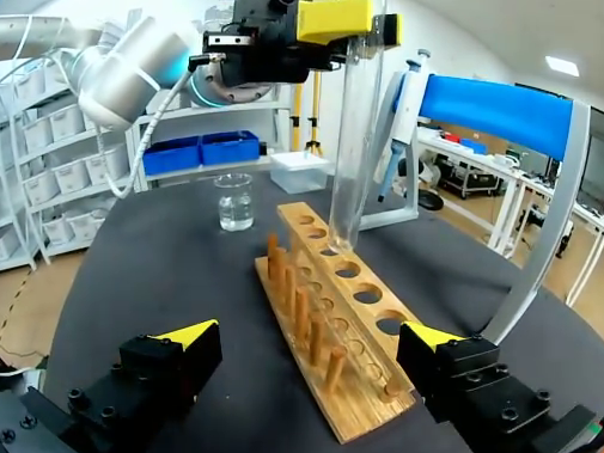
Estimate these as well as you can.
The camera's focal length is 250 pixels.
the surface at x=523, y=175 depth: 1206 millimetres
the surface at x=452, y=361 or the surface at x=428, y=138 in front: the surface at x=452, y=361
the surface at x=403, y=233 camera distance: 416 millimetres
